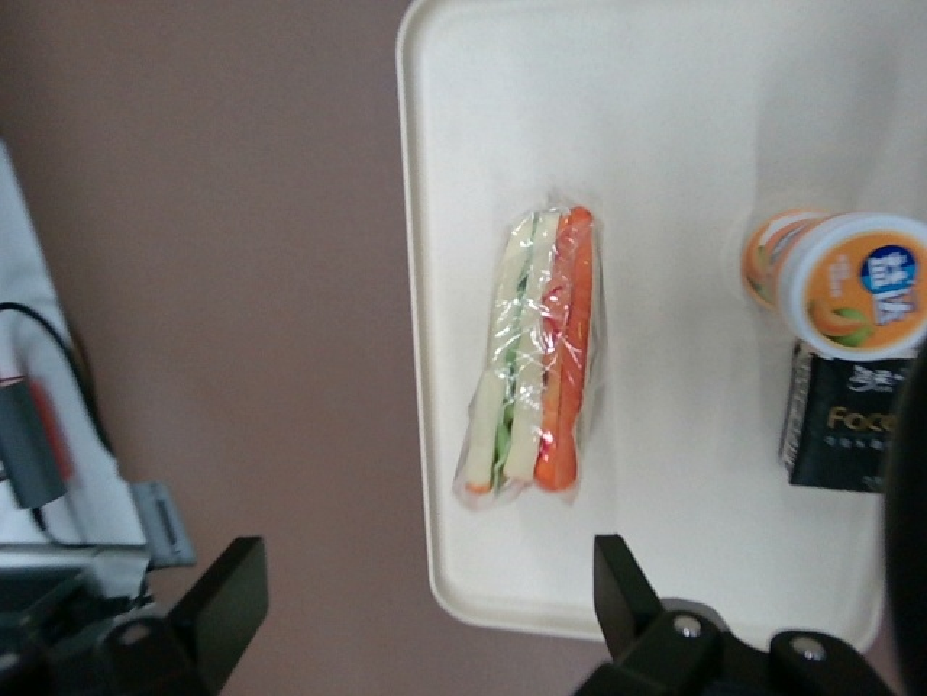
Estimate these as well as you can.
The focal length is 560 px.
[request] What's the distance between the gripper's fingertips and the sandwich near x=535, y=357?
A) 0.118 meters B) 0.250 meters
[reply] A
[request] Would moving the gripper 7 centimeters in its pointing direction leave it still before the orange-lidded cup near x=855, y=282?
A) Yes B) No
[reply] B
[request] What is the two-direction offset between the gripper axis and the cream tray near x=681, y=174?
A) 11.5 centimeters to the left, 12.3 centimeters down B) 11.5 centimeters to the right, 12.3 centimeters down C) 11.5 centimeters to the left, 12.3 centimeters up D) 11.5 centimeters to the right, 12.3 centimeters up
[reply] D
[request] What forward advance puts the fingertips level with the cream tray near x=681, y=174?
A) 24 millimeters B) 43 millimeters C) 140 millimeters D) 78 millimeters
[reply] C
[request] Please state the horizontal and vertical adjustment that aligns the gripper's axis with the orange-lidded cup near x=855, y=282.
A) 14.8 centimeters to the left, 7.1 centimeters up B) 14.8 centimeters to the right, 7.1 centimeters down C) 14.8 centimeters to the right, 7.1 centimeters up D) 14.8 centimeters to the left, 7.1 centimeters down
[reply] C
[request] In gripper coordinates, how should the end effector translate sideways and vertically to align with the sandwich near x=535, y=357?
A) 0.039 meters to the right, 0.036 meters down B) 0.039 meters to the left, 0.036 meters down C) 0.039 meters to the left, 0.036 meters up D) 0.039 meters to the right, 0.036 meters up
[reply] D
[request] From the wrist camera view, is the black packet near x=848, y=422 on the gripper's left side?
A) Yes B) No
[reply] B
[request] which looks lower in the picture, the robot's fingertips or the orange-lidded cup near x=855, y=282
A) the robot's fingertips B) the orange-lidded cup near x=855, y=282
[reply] A
